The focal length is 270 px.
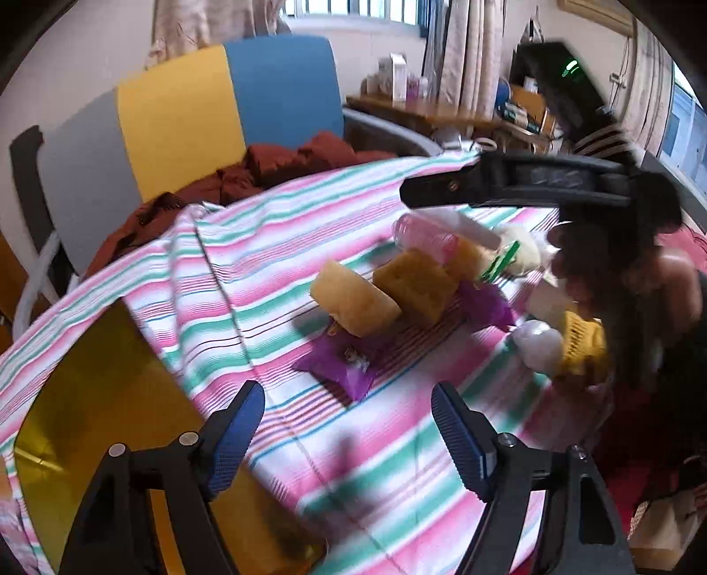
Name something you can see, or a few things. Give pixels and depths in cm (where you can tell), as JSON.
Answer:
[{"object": "yellow see-through box", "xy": [101, 398]}, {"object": "white block", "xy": [468, 228], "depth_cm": 22.9}, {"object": "white ball", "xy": [538, 345], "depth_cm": 19.1}, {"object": "pink bottle", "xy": [423, 234], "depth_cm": 25.0}]

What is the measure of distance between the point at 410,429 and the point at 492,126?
4.312 feet

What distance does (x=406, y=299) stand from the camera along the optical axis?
0.752 feet

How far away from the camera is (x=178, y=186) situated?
67.5cm

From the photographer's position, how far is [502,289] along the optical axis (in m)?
0.277

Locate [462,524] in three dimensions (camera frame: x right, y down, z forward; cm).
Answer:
(8.1, 15.1, 13.3)

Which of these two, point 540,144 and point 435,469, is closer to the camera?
point 435,469

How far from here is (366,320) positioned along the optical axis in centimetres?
19.3

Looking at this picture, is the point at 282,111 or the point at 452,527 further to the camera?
the point at 282,111

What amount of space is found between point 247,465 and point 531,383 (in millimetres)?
249

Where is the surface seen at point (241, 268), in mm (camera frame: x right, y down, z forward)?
(-119, -45, 288)

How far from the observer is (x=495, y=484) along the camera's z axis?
57 millimetres

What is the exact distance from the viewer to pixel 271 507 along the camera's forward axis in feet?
0.480

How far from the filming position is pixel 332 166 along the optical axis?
443 millimetres

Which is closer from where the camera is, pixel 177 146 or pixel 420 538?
pixel 420 538

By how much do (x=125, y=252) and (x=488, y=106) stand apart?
1.778 m

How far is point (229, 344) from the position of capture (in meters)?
0.225

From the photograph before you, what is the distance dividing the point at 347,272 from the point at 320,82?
904mm
